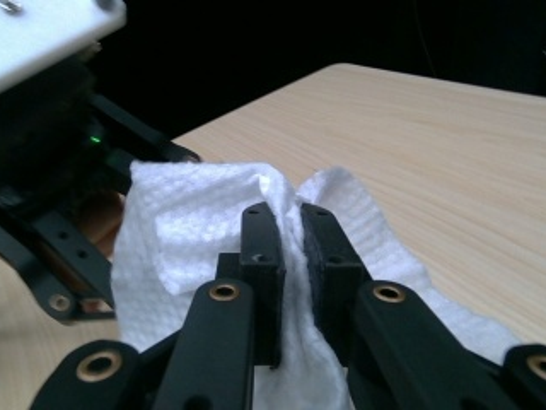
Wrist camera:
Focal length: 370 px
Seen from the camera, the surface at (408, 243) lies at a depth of 11.6 inches.
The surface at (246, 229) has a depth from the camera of 3.5 inches.
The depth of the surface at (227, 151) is 18.3 inches.
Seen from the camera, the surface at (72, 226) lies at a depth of 5.3 inches.
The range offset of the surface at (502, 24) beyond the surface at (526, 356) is 47.6 inches.
